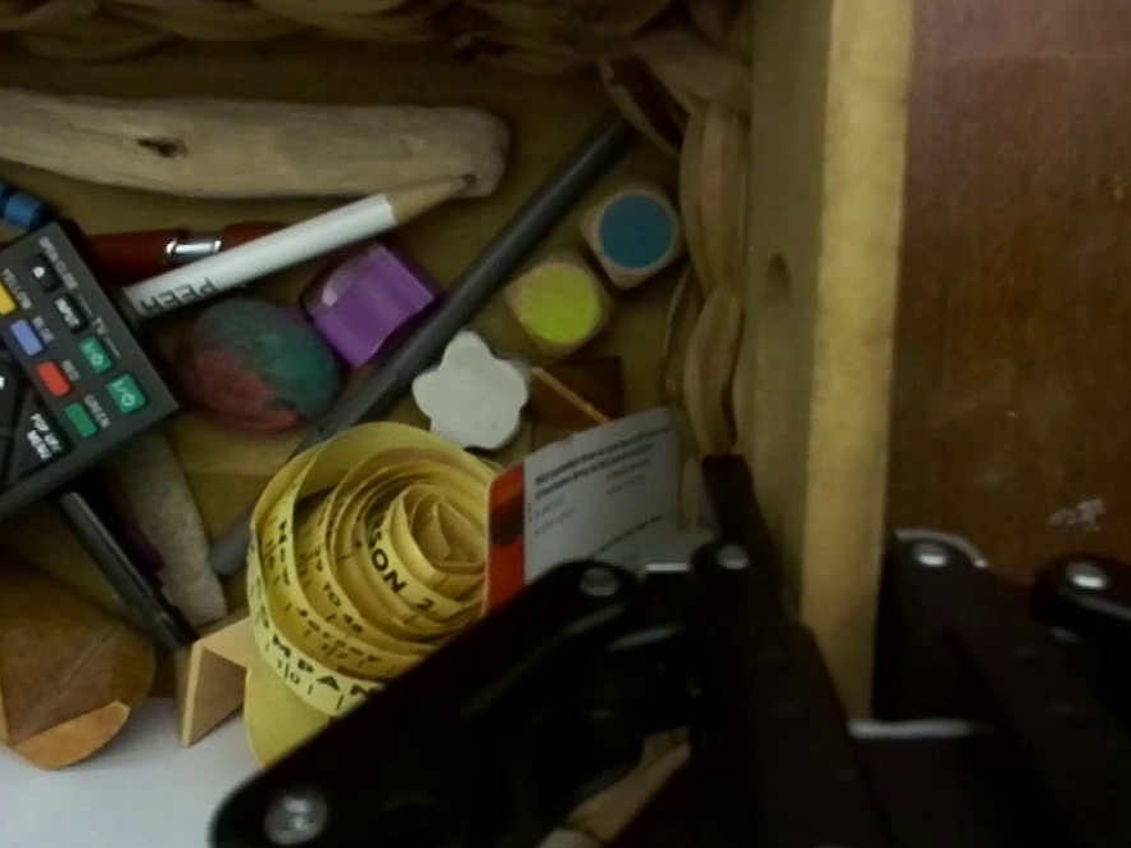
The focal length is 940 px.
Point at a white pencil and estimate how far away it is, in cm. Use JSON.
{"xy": [373, 214], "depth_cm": 20.8}
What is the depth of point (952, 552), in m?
0.13
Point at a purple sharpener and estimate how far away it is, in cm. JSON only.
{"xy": [373, 291], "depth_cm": 21.1}
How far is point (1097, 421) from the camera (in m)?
0.25
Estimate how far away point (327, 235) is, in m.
0.21
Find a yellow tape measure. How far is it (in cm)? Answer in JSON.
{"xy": [367, 520], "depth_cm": 19.7}
